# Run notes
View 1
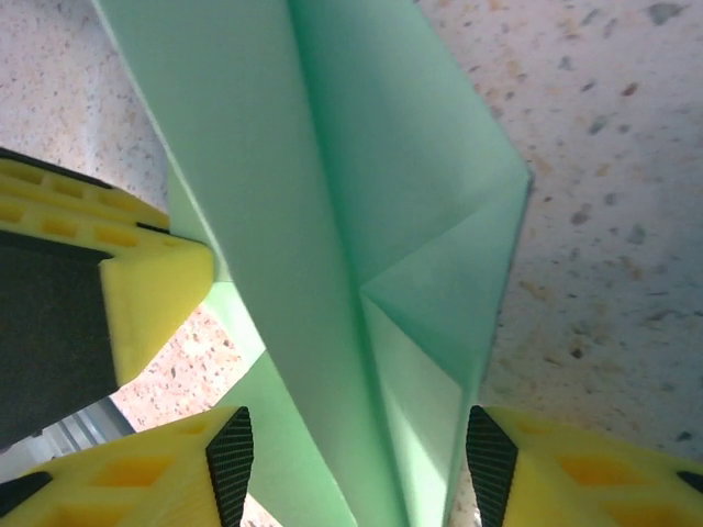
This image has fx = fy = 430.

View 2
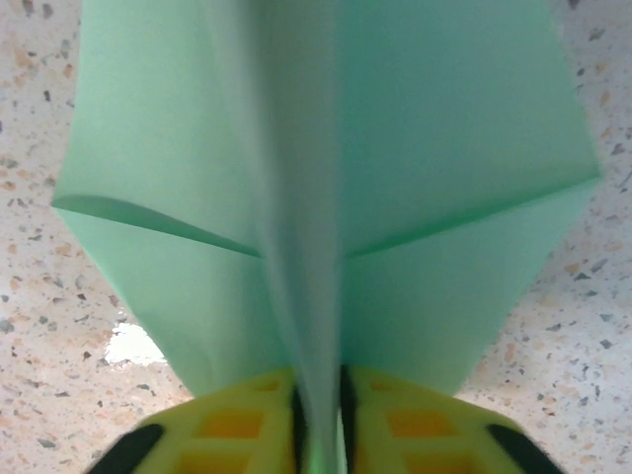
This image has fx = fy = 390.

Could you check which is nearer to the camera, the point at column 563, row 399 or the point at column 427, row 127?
point at column 427, row 127
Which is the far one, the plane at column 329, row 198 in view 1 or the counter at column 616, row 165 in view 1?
plane
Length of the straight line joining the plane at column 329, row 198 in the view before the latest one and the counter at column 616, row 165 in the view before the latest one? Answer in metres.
0.064
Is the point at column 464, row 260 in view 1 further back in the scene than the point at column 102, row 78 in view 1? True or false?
False.
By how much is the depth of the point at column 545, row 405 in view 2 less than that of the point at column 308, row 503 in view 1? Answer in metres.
0.035
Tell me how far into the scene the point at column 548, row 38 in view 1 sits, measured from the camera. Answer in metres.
0.079
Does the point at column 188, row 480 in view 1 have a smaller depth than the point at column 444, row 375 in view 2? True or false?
True.
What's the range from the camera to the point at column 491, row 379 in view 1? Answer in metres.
0.099
